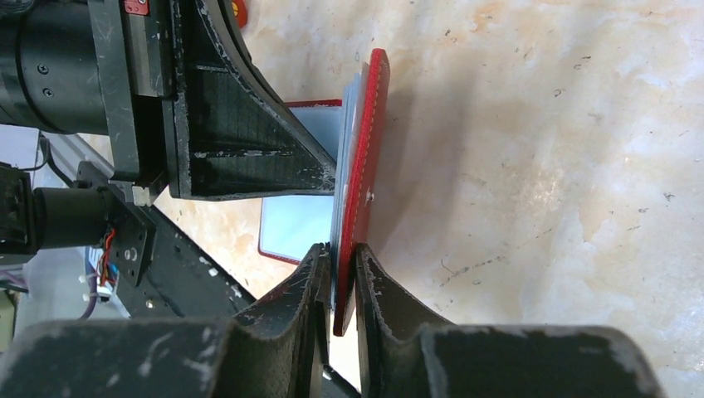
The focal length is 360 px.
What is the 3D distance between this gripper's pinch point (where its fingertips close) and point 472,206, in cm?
6.6

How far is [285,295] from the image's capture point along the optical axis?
0.293ft

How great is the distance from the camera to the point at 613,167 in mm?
136

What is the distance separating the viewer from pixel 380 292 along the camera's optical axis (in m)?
0.092

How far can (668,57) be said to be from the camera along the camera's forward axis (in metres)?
0.127

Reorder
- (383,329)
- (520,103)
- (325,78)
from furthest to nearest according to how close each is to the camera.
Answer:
(325,78) → (520,103) → (383,329)

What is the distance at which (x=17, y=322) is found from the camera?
2.075ft

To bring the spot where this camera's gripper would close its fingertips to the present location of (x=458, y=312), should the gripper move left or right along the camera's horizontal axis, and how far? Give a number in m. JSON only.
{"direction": "right", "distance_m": 0.055}

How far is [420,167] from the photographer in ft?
0.603

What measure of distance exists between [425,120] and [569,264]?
0.092 metres

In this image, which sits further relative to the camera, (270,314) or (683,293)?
(683,293)

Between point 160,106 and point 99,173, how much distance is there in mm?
342

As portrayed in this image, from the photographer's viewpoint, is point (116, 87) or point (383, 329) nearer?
point (383, 329)

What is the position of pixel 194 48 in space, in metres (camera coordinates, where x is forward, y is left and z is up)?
(0.147, 0.065, 0.063)

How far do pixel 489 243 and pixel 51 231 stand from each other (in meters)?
0.394

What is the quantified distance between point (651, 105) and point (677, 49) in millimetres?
20

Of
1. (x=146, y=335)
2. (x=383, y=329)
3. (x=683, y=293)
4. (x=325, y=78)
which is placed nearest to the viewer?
(x=146, y=335)

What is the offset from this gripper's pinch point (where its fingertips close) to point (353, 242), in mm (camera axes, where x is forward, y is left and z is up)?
(-20, -4, 6)

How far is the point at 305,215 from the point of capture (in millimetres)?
226

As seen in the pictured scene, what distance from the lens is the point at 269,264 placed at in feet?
0.828

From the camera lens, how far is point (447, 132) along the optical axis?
0.575 ft

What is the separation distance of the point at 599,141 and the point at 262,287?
0.216 m

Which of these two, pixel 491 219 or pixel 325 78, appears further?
pixel 325 78

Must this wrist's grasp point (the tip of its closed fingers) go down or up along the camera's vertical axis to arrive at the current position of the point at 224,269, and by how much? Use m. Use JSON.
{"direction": "down", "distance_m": 0.034}

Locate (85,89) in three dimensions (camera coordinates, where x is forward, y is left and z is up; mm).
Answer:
(143, 108, 45)

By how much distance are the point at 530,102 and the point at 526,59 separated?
19 mm

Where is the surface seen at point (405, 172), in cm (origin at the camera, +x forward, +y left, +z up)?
(18.9, -2.8, 1.5)
